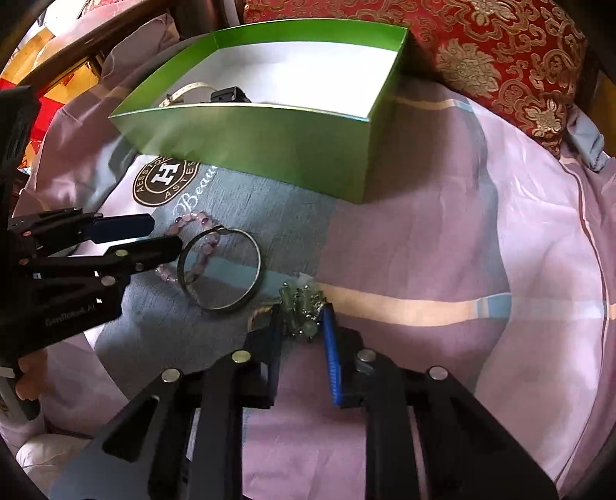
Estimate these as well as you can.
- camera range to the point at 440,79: 186mm
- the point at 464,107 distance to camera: 169mm
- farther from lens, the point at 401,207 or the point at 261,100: The point at 261,100
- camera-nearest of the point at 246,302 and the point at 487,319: The point at 487,319
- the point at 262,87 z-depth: 234mm
